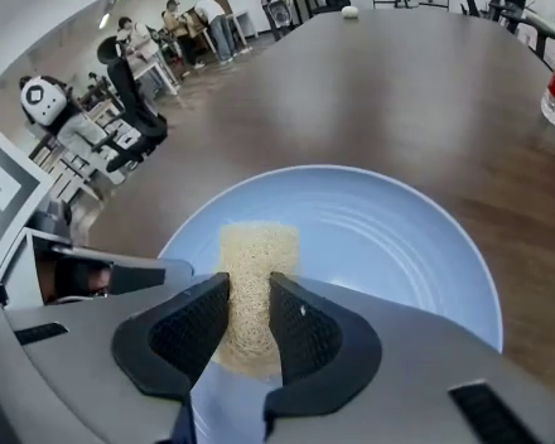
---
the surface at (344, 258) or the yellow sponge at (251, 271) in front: The yellow sponge at (251, 271)
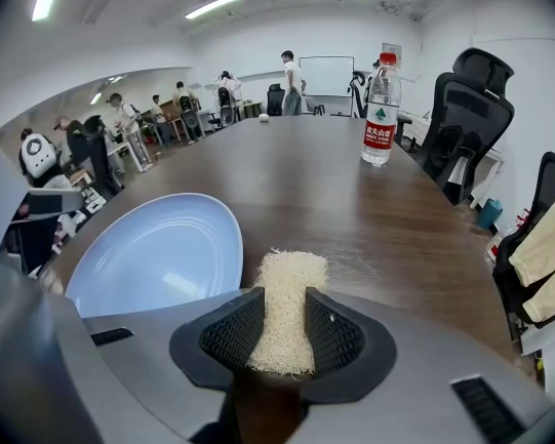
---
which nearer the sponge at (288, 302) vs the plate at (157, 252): The sponge
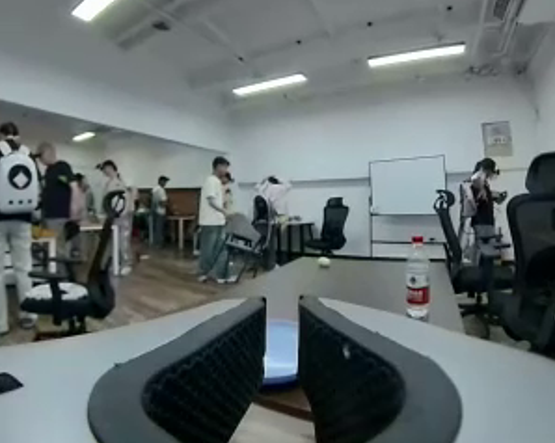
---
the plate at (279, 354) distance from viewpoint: 60.1 cm
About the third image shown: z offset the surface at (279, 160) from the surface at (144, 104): 127.0 cm
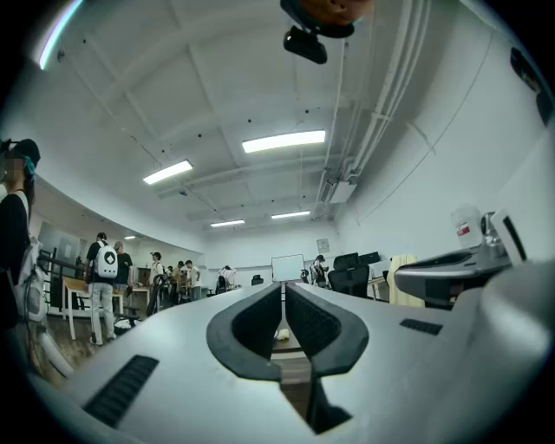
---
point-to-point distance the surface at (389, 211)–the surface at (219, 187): 392.2 cm
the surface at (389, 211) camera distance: 205.4 cm
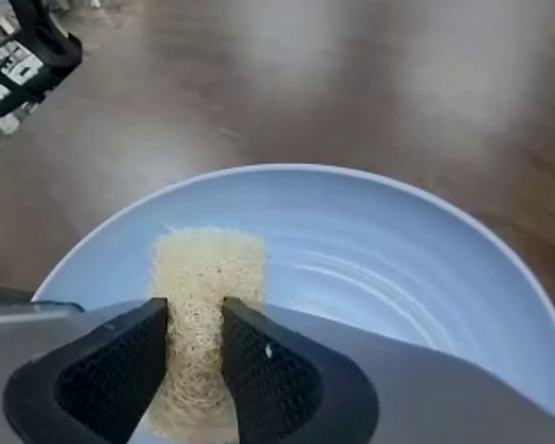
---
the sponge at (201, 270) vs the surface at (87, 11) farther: The surface at (87, 11)
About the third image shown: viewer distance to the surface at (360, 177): 432.2 cm
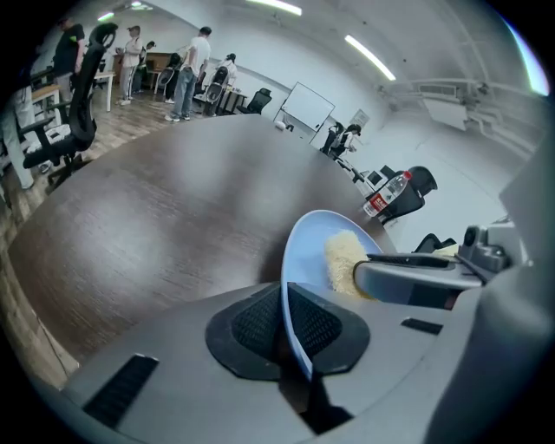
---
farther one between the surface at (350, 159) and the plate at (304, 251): The surface at (350, 159)
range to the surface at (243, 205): 16.6 cm
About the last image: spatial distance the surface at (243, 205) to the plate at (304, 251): 9.5 cm
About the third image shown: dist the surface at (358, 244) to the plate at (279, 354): 400.7 cm
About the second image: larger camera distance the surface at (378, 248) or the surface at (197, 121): The surface at (197, 121)
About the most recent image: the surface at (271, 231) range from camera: 16.3 cm
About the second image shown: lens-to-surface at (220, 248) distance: 16.1 cm
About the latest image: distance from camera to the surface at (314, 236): 16.2 cm
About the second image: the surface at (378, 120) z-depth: 23.0 cm
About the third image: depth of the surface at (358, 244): 440.1 cm
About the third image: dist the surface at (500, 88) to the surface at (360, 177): 260.0 cm
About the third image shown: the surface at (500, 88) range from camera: 322.9 cm
